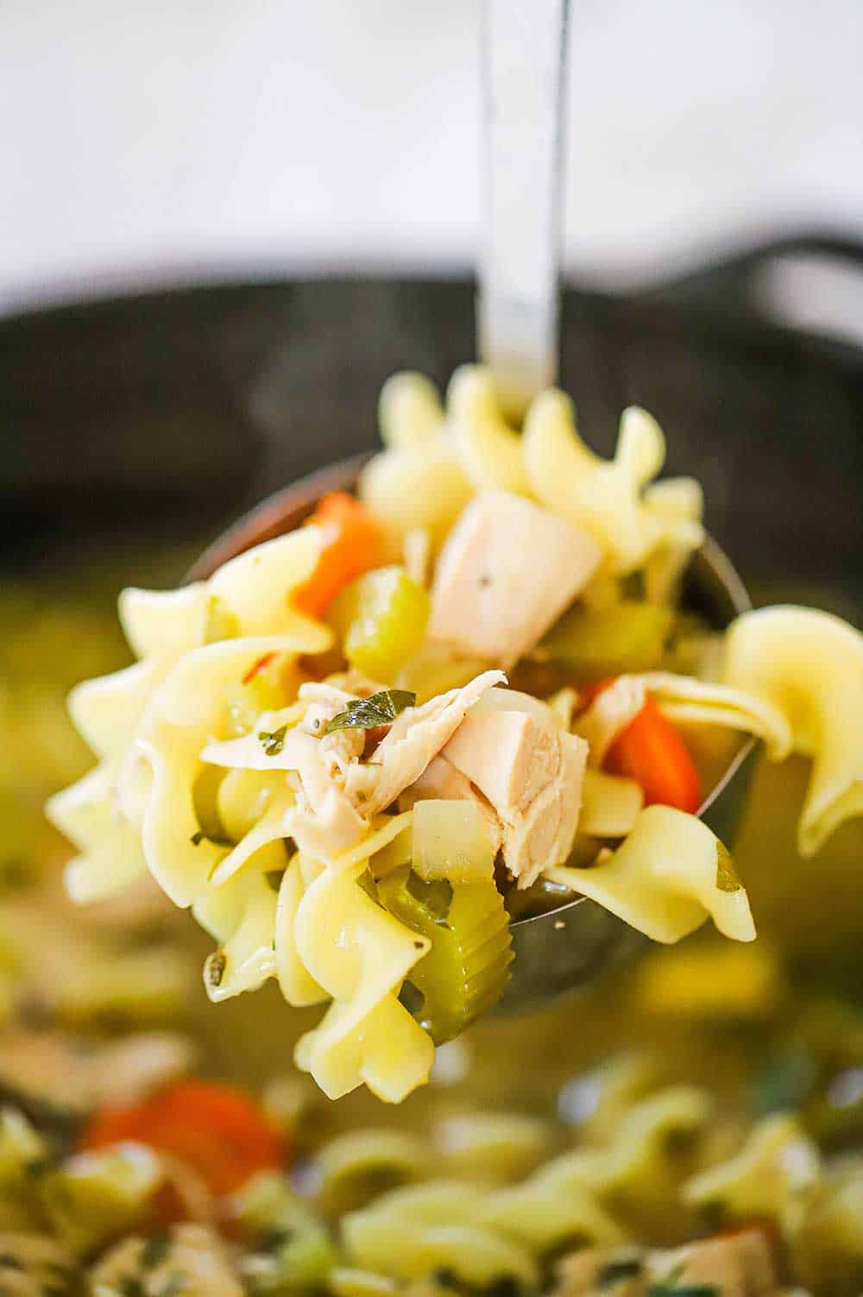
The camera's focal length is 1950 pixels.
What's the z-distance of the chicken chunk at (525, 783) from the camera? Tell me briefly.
The camera is 25.6 cm from the chicken chunk at (525, 783).
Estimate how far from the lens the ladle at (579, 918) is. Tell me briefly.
It's about 27.5 cm away.
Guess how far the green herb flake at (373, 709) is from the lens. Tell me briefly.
I'd say 25.8 cm.
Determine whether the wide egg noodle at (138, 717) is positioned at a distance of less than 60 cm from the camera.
yes
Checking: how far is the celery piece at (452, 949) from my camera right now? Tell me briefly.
25.3 cm, roughly.
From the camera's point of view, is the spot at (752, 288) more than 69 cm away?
no
